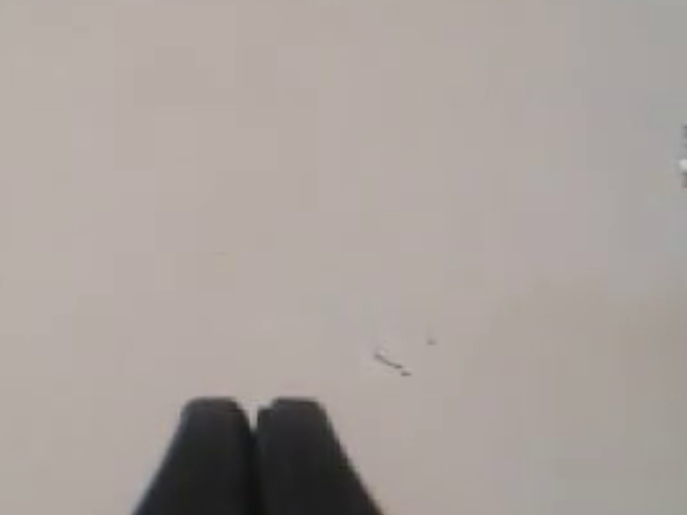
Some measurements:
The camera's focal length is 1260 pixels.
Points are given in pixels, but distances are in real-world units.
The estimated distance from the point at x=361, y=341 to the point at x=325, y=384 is 2.2 centimetres.
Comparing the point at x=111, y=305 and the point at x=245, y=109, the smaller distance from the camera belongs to the point at x=111, y=305.
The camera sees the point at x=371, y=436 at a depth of 40.9 centimetres.
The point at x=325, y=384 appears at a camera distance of 42.2 centimetres.
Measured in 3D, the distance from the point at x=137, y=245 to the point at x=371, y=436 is 12.0 centimetres.
